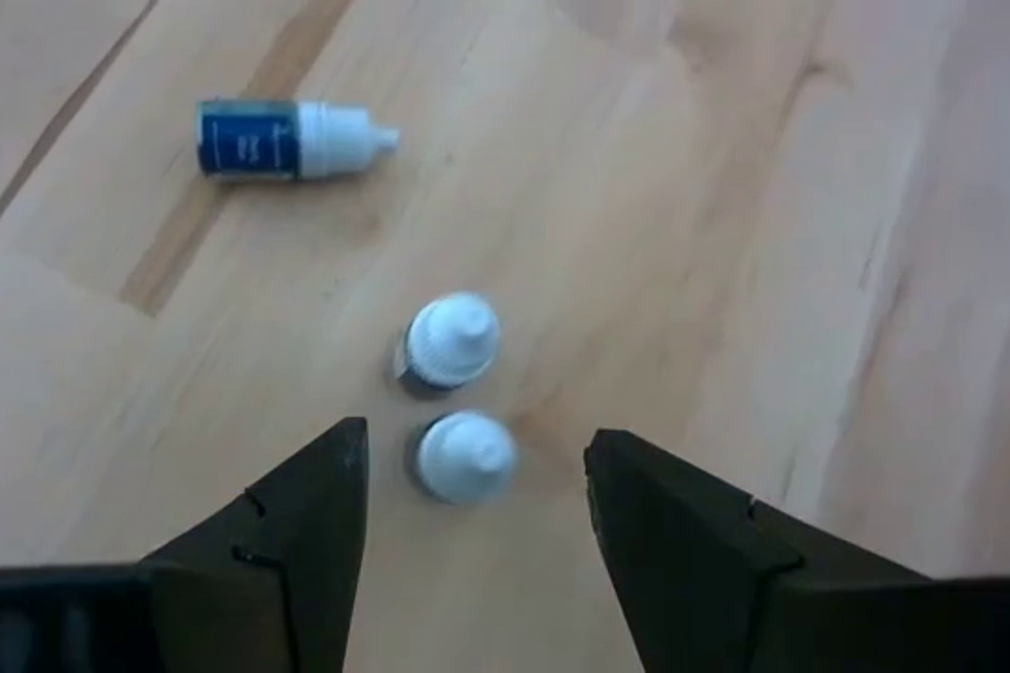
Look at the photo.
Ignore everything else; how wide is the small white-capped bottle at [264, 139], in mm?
Around 17 millimeters across.
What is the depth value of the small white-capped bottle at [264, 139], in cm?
Approximately 14.0 centimeters.
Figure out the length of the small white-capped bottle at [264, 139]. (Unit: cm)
4.7 centimeters, roughly.
